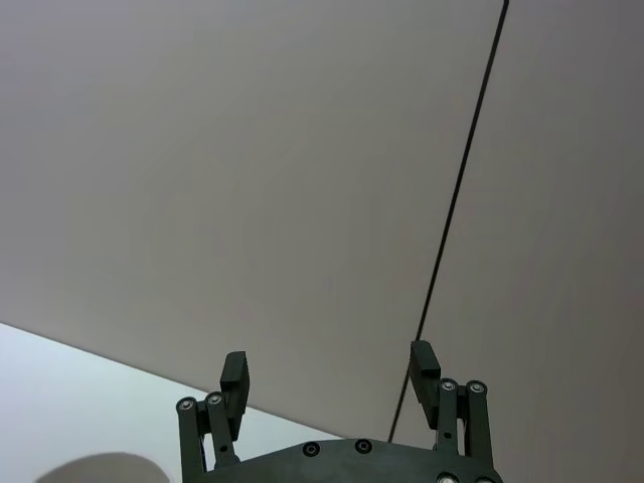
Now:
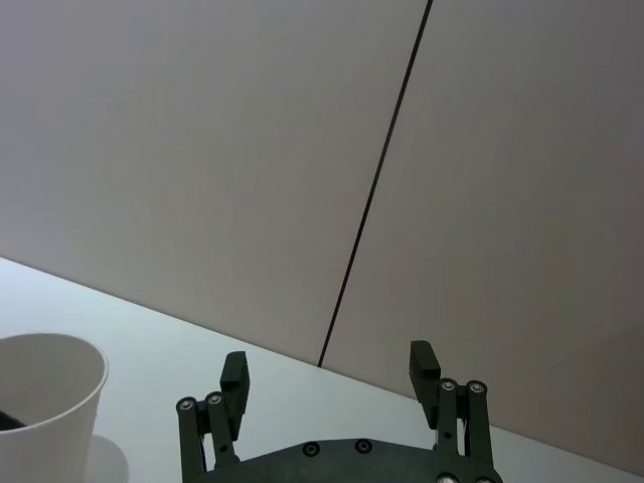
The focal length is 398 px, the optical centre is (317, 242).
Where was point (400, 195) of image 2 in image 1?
[487, 275]
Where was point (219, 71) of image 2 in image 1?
[280, 160]
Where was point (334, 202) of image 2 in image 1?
[411, 286]
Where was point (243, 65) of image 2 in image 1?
[304, 152]
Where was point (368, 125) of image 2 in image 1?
[445, 203]
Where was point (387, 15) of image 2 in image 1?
[459, 90]
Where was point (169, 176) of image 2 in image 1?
[230, 267]
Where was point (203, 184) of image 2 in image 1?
[266, 273]
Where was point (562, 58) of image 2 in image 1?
out of view
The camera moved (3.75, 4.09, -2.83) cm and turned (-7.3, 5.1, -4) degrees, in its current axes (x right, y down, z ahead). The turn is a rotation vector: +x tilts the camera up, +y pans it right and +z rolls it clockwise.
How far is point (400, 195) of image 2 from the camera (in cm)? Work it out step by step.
In image 1: (487, 275)
Lens distortion: small
Without the rotation = (487, 275) rotated by (7.3, -5.1, 4) degrees = (445, 234)
Disparity in x = 445 - 400 = 45 px
Pixels from centre = 445 - 317 = 128 px
Depth = (focal length * move right - pixels from centre * move ahead) / disparity = (398 * 3.75 - 128 * (-2.83)) / 45 = (1492.5 - (-362.24)) / 45 = 1854.74 / 45 = 41.2 cm
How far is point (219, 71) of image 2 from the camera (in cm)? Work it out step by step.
In image 1: (280, 160)
Lens distortion: small
Without the rotation = (280, 160) rotated by (7.3, -5.1, 4) degrees = (250, 100)
Disparity in x = 250 - 219 = 31 px
Pixels from centre = 250 - 317 = -67 px
Depth = (focal length * move right - pixels from centre * move ahead) / disparity = (398 * 3.75 - (-67) * (-2.83)) / 31 = (1492.5 - 189.61) / 31 = 1302.89 / 31 = 42.0 cm
